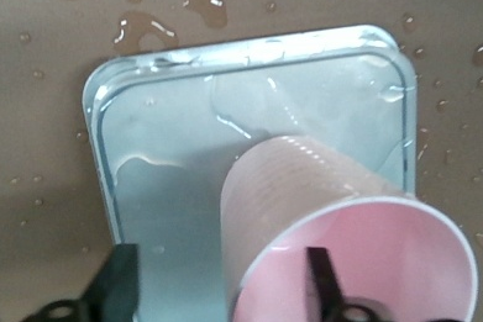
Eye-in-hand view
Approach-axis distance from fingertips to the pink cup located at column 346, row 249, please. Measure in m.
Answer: 0.041 meters
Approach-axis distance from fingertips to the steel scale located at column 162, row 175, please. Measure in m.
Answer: 0.043 meters
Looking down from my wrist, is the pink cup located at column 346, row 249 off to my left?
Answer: No
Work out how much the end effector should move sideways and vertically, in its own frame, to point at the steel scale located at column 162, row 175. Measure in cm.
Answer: 2.8 centimeters to the left, 2.9 centimeters up
